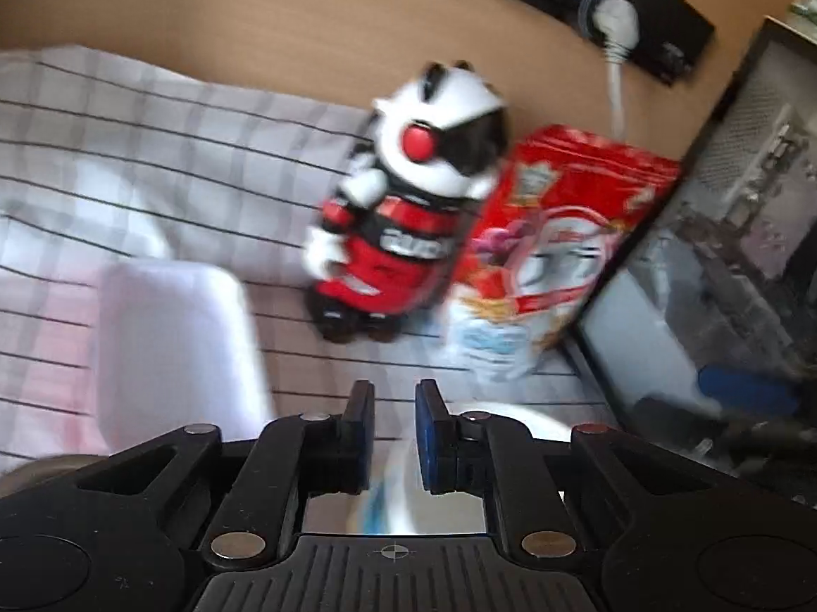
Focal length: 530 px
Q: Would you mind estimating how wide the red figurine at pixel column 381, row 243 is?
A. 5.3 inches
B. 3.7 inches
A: B. 3.7 inches
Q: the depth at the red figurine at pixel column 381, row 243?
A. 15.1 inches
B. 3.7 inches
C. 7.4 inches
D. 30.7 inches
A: A. 15.1 inches
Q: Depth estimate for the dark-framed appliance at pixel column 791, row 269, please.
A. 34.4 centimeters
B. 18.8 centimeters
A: A. 34.4 centimeters
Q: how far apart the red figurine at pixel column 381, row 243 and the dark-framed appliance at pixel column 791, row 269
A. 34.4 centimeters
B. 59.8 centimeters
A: A. 34.4 centimeters
